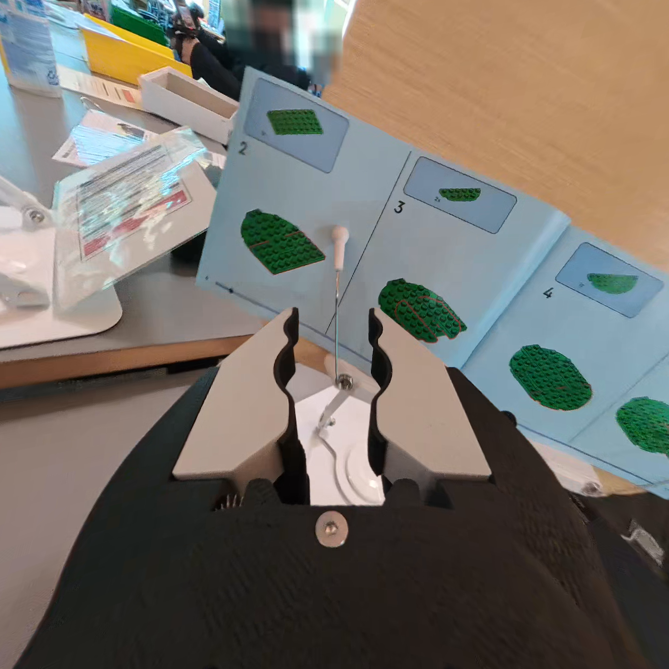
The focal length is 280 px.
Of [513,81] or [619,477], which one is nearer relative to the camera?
[513,81]

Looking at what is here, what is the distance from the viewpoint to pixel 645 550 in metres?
1.320

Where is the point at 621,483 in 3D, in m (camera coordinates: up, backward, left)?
(-0.113, -0.213, -0.217)

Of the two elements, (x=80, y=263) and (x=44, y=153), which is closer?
(x=80, y=263)

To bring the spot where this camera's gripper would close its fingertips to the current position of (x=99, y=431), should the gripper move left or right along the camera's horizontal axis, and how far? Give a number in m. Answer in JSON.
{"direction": "left", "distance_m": 0.213}

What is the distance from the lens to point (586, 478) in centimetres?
19.4

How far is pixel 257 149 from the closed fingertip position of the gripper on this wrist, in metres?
0.100

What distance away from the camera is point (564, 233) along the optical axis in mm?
151

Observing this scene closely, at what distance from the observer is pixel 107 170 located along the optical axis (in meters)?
0.379

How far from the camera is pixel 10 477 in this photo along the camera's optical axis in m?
0.213

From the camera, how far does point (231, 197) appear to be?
0.168 metres

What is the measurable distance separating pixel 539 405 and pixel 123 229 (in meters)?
0.407

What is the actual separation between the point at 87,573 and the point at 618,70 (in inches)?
9.72

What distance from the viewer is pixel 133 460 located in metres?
0.066

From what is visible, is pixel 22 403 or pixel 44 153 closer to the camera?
pixel 22 403

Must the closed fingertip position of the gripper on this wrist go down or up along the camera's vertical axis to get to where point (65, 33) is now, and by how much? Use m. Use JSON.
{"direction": "up", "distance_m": 1.071}

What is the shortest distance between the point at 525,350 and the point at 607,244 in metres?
0.069

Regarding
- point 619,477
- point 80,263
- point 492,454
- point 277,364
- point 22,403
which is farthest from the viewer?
point 80,263

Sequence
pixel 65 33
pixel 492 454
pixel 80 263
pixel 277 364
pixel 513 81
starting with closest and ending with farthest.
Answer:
1. pixel 492 454
2. pixel 277 364
3. pixel 513 81
4. pixel 80 263
5. pixel 65 33

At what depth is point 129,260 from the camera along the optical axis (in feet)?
0.881

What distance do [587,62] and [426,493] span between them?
7.67 inches

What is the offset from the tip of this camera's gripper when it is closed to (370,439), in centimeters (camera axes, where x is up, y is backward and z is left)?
(-4.3, 7.6, -1.0)

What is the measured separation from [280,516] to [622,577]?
0.472m

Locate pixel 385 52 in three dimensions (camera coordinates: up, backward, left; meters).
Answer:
(0.134, -0.133, -0.024)

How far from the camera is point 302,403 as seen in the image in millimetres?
351

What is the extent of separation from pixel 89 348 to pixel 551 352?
36.4 cm

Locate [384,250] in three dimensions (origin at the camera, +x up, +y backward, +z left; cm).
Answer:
(4.8, -16.0, -2.8)
